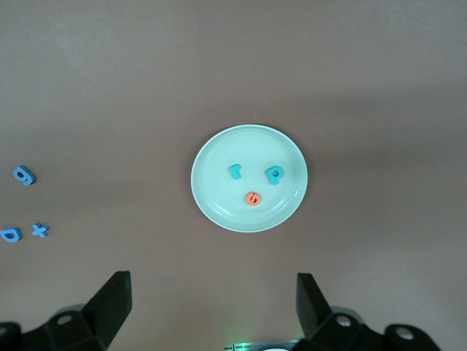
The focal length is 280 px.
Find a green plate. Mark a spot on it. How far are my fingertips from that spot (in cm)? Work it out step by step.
Where the fingertips would meet: pixel (216, 279), depth ≈ 16.4 cm
Green plate: pixel (219, 213), depth ≈ 51.8 cm
Ahead = object depth − fingertip depth = 51.8 − 16.4 = 35.4 cm
Right of the fingertips ≈ -1.9 cm
Down from the fingertips ≈ 0.7 cm
Total distance = √(ahead² + right² + down²) = √(35.4² + (-1.9)² + 0.7²) = 35.5 cm
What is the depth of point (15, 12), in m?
0.41
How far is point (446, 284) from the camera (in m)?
0.59
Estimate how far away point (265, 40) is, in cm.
41.8
